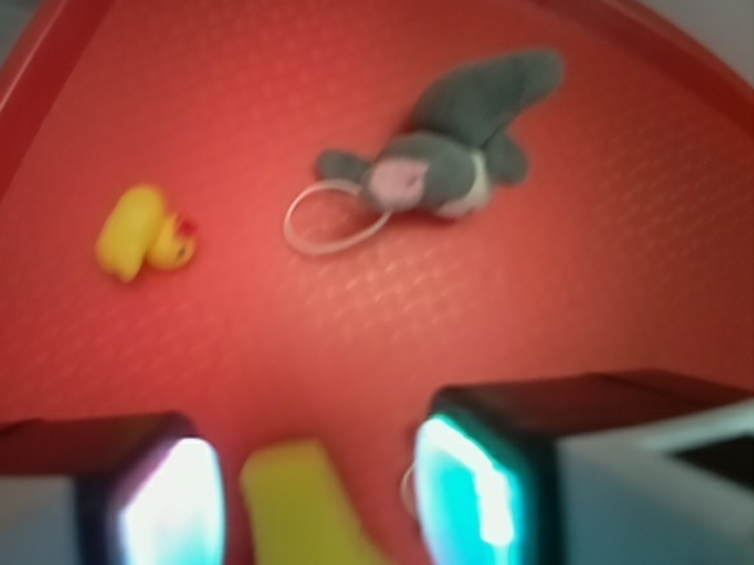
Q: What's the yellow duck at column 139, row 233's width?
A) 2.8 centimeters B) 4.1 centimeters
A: A)
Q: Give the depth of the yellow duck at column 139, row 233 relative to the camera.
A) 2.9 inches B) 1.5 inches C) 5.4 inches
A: C)
